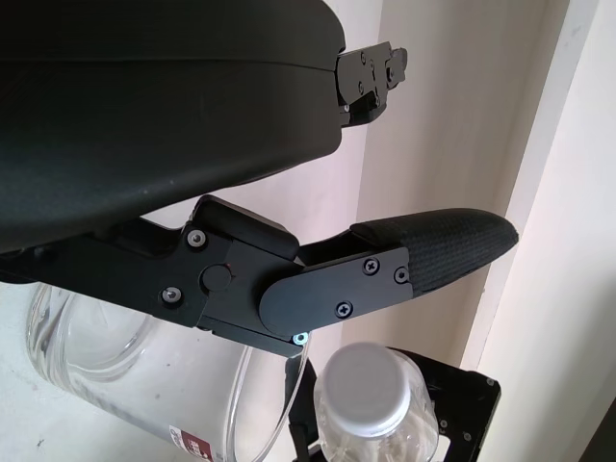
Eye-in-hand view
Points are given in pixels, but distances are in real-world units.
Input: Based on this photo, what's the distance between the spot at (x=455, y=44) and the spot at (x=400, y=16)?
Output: 7.0 cm
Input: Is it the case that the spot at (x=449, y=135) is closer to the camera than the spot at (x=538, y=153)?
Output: no
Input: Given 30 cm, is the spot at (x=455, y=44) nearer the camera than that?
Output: no
